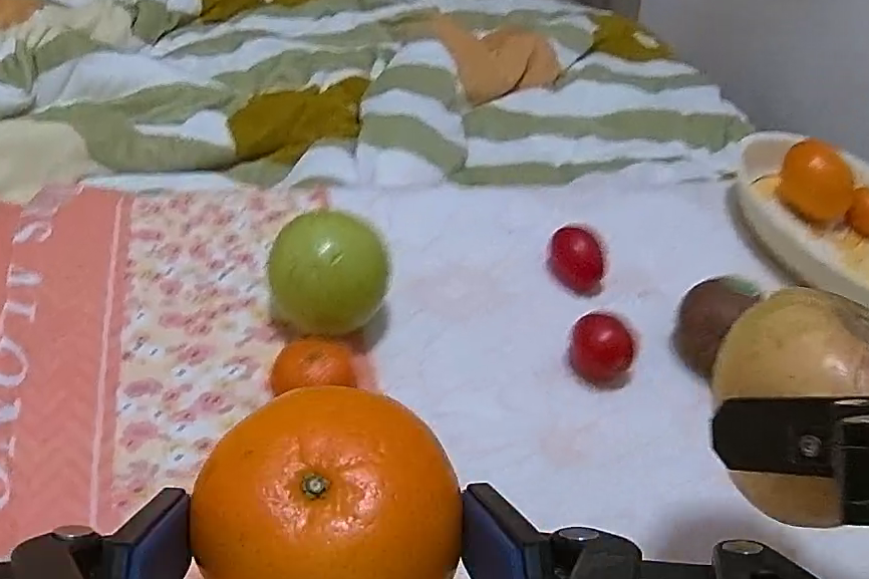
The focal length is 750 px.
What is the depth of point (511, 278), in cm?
37.8
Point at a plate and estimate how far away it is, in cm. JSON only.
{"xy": [829, 261], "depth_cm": 35.9}
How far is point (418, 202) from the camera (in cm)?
42.2
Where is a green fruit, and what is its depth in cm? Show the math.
Location: (327, 261)
Endpoints: (268, 272), (388, 272)
Size in the image = 388 - 268 = 120 px
Actual size ~ 5.1 cm
Distance from the camera = focal length * actual size / size in the image = 750 * 5.1 / 120 = 31.9 cm
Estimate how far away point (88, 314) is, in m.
0.333
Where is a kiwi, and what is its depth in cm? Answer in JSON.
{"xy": [717, 301], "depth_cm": 31.9}
